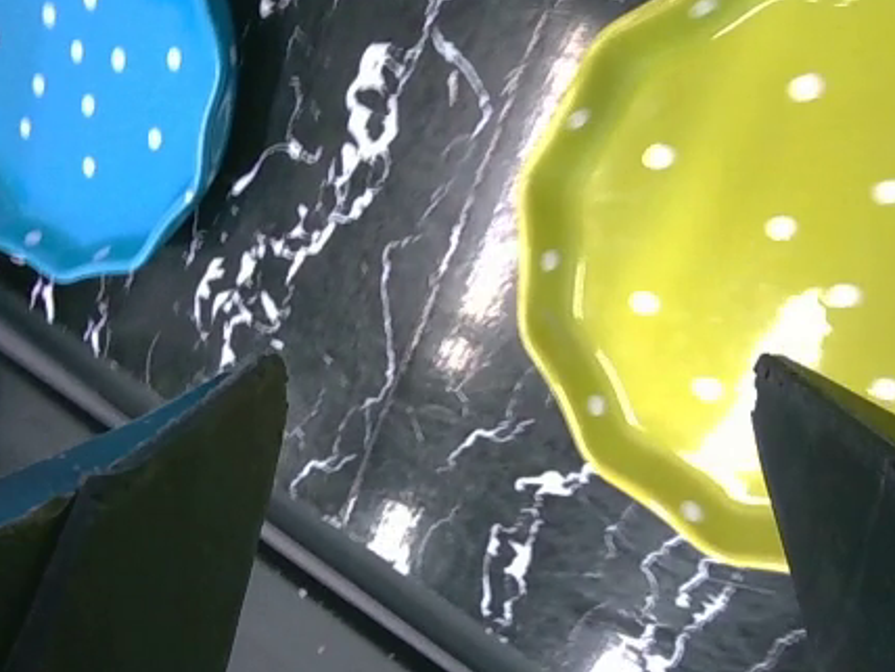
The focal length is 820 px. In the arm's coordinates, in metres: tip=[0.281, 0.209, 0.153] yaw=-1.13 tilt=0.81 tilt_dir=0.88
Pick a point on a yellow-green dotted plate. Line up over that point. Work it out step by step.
Yellow-green dotted plate: pixel (881, 158)
Spot straight below the gripper: (688, 267)
Offset right in the picture ≈ 0.057 m
Offset up in the picture ≈ 0.035 m
Picture right, in the arm's axes = (cos(yaw), sin(yaw)) = (cos(-1.13), sin(-1.13)) = (0.427, -0.904)
Picture up, in the arm's axes = (-sin(yaw), cos(yaw)) = (0.904, 0.427)
Move = offset right · picture right + offset up · picture up = 0.057 · (0.427, -0.904) + 0.035 · (0.904, 0.427) = (0.056, -0.037) m
Target = tip + move = (0.281, 0.209) + (0.056, -0.037) = (0.337, 0.172) m
Length of the move = √(0.056² + (-0.037)²) = 0.067 m
Lined up before moving (within 0.02 m)? 0.067 ≥ 0.02, so no
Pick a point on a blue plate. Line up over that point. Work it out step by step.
Blue plate: pixel (67, 32)
Spot straight below the gripper: (688, 267)
Offset right in the picture ≈ -0.277 m
Offset up in the picture ≈ 0.092 m
Picture right, in the arm's axes = (cos(yaw), sin(yaw)) = (cos(-1.13), sin(-1.13)) = (0.427, -0.904)
Picture up, in the arm's axes = (-sin(yaw), cos(yaw)) = (0.904, 0.427)
Move = offset right · picture right + offset up · picture up = -0.277 · (0.427, -0.904) + 0.092 · (0.904, 0.427) = (-0.035, 0.290) m
Target = tip + move = (0.281, 0.209) + (-0.035, 0.290) = (0.246, 0.499) m
Length of the move = √((-0.035)² + 0.290²) = 0.292 m
Lined up before moving (within 0.02 m)? 0.292 ≥ 0.02, so no
